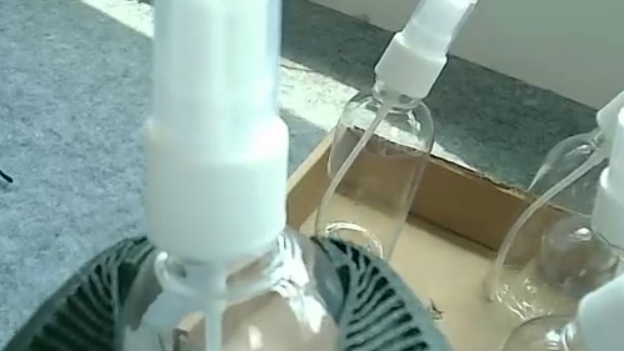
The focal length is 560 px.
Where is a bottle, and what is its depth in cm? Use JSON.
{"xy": [385, 121], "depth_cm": 23.3}
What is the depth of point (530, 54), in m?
0.439
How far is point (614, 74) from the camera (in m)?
0.410
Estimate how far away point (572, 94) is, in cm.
43.3
